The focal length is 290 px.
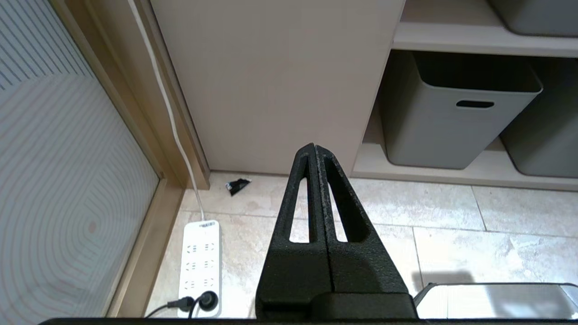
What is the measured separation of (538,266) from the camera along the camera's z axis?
28.03 inches

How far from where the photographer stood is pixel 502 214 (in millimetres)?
793

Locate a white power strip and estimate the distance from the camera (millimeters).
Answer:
(201, 266), 674 millimeters

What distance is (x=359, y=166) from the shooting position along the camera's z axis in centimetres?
83.3

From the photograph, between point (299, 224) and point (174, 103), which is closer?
point (174, 103)

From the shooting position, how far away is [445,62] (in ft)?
2.768

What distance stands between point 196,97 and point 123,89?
0.463 feet

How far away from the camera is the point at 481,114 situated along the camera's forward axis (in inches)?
25.31

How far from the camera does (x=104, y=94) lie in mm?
501

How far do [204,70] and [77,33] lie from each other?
0.201m

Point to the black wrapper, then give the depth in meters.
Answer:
[238, 185], 0.829 meters

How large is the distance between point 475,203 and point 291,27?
2.276 feet

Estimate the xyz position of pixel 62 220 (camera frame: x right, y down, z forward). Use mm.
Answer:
(-334, 81, 434)

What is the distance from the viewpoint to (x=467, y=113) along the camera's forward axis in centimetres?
64.3

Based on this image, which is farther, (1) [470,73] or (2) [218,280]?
(1) [470,73]

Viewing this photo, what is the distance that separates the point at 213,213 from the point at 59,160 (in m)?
0.412

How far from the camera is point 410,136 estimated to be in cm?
72.2

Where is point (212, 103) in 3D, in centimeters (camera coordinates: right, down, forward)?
(-16.3, -13.4, 63.5)

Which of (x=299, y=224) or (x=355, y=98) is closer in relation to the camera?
(x=355, y=98)
